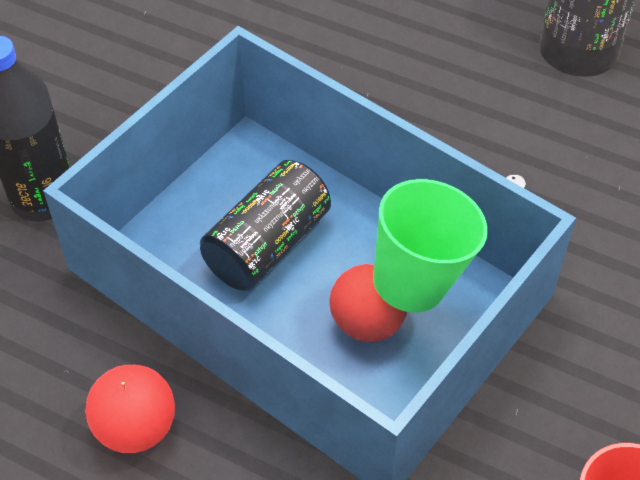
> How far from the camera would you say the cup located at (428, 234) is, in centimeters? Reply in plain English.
It's about 100.2 centimeters away.
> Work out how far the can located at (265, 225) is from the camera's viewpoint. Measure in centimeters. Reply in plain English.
104.3 centimeters.
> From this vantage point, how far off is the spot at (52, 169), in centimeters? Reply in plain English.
Around 108.2 centimeters.
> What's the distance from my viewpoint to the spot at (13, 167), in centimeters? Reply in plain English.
106.2 centimeters, roughly.
